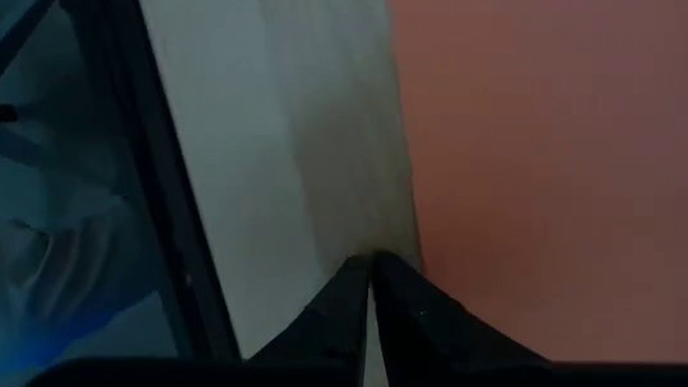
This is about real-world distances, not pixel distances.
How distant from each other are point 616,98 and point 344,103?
0.188 feet

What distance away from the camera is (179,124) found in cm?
10.6

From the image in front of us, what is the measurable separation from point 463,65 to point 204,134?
6.5 cm

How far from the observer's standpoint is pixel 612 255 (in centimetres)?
9.5

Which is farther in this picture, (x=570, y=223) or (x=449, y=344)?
(x=570, y=223)

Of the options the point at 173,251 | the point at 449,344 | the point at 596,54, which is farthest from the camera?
the point at 173,251

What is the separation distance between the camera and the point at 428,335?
6.4 centimetres

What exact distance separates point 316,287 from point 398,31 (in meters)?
0.066

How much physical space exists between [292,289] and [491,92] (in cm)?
6.9

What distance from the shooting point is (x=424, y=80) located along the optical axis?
9.3 cm

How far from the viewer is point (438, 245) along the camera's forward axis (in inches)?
3.96

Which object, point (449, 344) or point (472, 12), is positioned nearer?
point (449, 344)

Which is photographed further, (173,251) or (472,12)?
(173,251)

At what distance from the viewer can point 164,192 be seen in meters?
0.112

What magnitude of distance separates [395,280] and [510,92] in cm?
4.8

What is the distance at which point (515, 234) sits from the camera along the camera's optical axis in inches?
3.85

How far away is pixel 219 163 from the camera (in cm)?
10.6

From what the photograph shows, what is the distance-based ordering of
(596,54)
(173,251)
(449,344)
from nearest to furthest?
1. (449,344)
2. (596,54)
3. (173,251)

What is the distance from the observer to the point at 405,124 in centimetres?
9.5

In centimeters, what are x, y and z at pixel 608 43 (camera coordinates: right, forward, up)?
(5.4, 8.6, 3.1)

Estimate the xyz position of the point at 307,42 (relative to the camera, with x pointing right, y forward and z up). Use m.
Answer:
(-0.008, 0.094, 0.034)

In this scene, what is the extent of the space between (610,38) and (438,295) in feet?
0.207

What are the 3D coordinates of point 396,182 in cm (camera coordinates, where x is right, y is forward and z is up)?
(1.2, 9.7, 0.2)
